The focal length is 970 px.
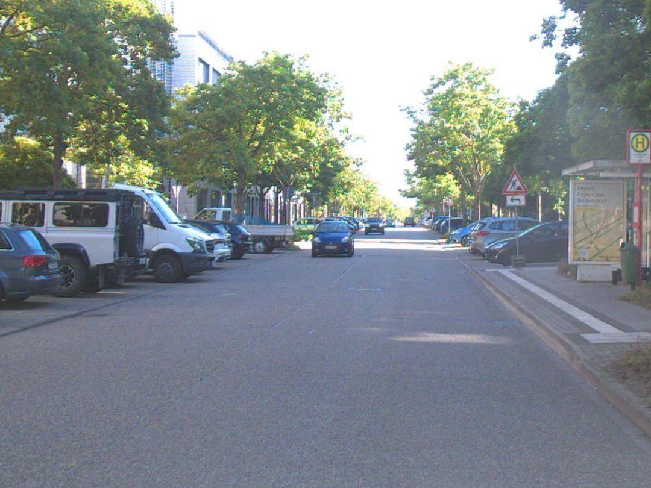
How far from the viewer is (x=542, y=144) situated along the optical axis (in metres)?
41.8

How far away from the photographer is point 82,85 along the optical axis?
3178 centimetres

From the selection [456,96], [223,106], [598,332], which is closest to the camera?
[598,332]

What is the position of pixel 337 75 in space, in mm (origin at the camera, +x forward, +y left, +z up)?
(74022, -916, 12253)

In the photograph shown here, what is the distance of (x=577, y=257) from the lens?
72.2 feet

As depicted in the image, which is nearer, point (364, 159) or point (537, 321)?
point (537, 321)

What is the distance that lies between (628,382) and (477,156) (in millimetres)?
60448

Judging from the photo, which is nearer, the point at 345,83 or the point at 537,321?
the point at 537,321

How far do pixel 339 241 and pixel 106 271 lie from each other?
21.4 m

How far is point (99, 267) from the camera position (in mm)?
20052

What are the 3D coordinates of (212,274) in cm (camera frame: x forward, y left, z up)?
(2795, 315, -81)

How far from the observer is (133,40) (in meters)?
35.1

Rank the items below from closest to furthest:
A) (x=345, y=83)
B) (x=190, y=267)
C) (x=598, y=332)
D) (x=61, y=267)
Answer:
(x=598, y=332)
(x=61, y=267)
(x=190, y=267)
(x=345, y=83)

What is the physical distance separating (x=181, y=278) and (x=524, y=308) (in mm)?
11739

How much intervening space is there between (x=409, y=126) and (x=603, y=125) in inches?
1355

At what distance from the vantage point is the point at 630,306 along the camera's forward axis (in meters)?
15.4

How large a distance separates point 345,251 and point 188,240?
1696 cm

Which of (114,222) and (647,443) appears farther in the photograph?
(114,222)

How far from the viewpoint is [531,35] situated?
23074 mm

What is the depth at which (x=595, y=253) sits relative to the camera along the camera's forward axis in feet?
72.1

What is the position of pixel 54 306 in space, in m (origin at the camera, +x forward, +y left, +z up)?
(17.61, 4.69, -1.04)

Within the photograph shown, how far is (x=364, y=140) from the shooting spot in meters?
73.7

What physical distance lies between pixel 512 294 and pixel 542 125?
2745 centimetres
